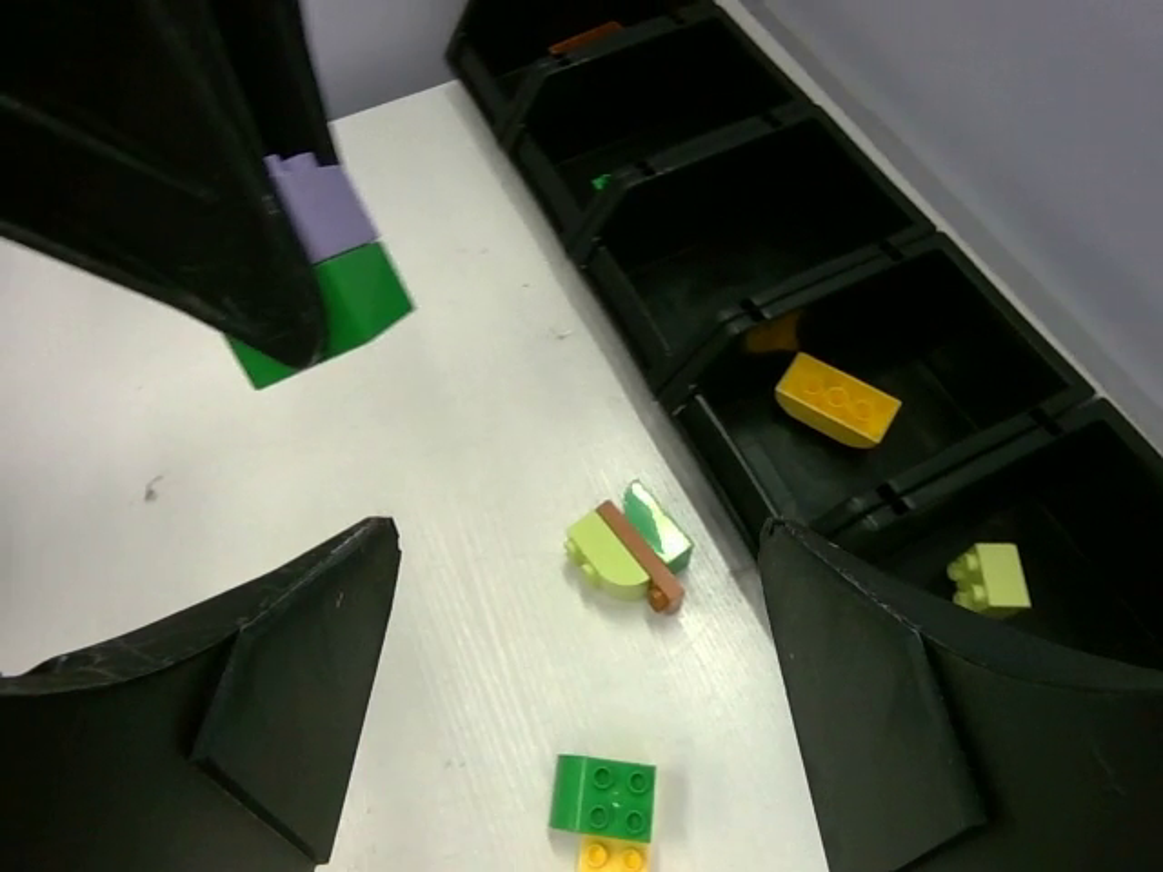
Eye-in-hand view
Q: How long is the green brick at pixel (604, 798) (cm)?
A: 4.5
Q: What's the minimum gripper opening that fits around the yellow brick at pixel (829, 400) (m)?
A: 0.036
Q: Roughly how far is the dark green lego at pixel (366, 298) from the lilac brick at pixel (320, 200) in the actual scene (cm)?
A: 2.4
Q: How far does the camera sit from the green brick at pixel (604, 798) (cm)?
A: 31.9
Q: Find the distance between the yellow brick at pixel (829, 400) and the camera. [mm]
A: 410
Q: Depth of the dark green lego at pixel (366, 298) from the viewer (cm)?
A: 16.0
